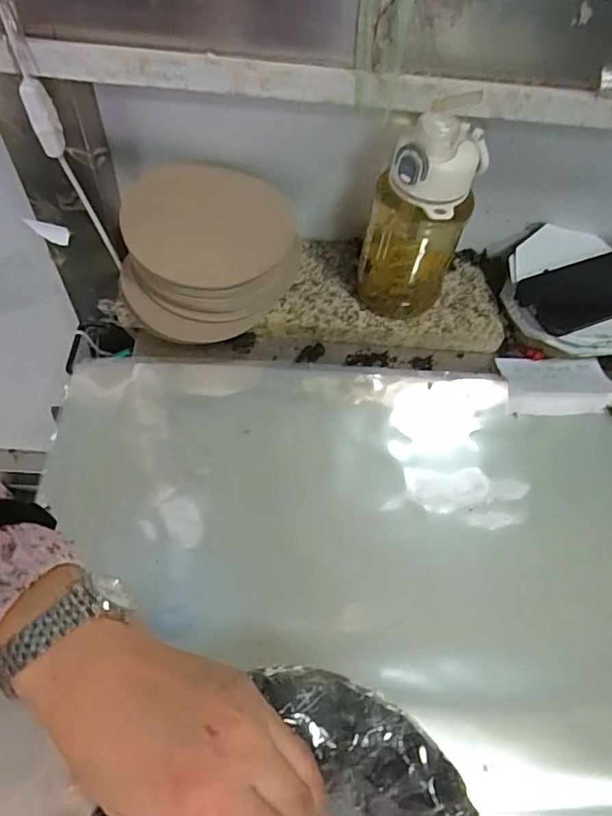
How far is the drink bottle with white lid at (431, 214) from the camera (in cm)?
49.7
